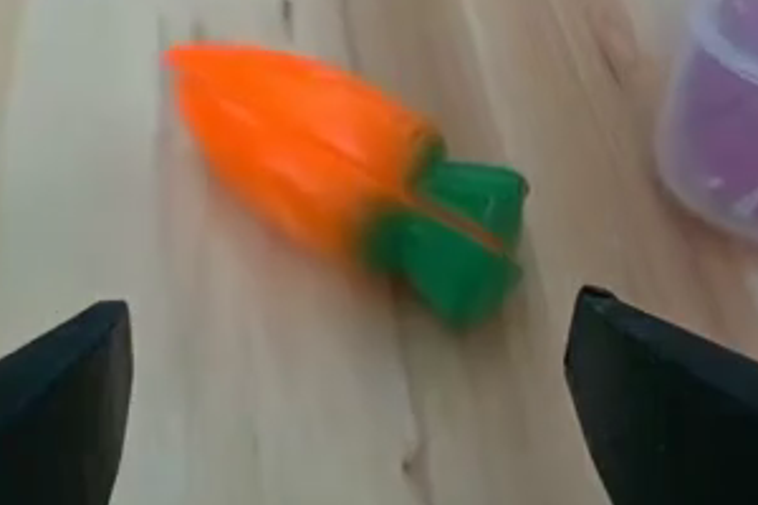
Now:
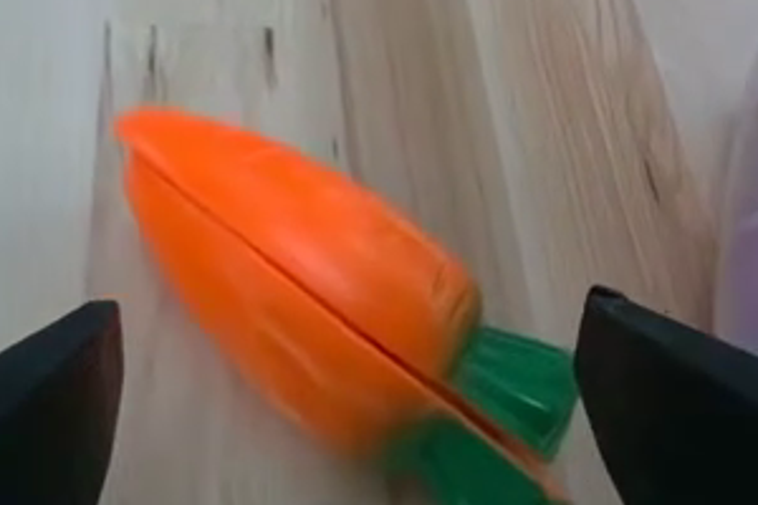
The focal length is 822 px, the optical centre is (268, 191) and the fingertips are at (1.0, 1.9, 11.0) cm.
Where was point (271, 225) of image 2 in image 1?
[281, 102]
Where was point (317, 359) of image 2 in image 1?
[313, 181]
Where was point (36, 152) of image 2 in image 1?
[114, 105]
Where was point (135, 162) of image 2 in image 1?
[187, 83]
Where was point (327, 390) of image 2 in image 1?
[323, 203]
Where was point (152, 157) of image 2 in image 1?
[200, 75]
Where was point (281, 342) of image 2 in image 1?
[290, 177]
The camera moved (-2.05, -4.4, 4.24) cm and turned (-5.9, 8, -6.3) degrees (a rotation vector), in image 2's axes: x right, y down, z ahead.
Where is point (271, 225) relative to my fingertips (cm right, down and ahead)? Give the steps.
Same point in image 1: (281, 102)
Lens distortion: small
Without the rotation = (281, 102) rotated by (5.9, -8, 6.3) degrees = (180, 10)
Parallax in y = 10 - 225 = -215 px
Pixels from centre = 10 - 191 = -181 px
Depth = (focal length × move down - pixels from centre × move ahead) / parallax = (822 × (-4.4) - (-181) × 4.24) / (-215) = (-3616.8 - (-767.44)) / (-215) = -2849.36 / (-215) = 13.3 cm
Right of the camera = (x - centre x) × depth / focal length = (271 - 268) × 13.3 / 822 = 0.0 cm
Down from the camera = (y - centre y) × depth / focal length = (225 - 191) × 13.3 / 822 = 0.6 cm
From the fingertips = (right, down, depth) - fingertips = (0.0, 0.6, 13.3) - (1.0, 1.9, 11.0) = (-1.0, -1.3, 2.3) cm
Between the fingers? no
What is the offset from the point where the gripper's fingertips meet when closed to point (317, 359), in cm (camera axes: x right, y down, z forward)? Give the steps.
Same point in image 1: (313, 181)
Lens distortion: small
Without the rotation = (313, 181) rotated by (5.9, -8, 6.3) degrees = (204, 95)
Parallax in y = 95 - 359 = -264 px
Pixels from centre = 95 - 191 = -96 px
Depth = (focal length × move down - pixels from centre × move ahead) / parallax = (822 × (-4.4) - (-96) × 4.24) / (-264) = (-3616.8 - (-407.04)) / (-264) = -3209.76 / (-264) = 12.2 cm
Right of the camera = (x - centre x) × depth / focal length = (317 - 268) × 12.2 / 822 = 0.7 cm
Down from the camera = (y - centre y) × depth / focal length = (359 - 191) × 12.2 / 822 = 2.5 cm
From the fingertips = (right, down, depth) - fingertips = (0.7, 2.5, 12.2) - (1.0, 1.9, 11.0) = (-0.3, 0.6, 1.2) cm
Between the fingers? maybe
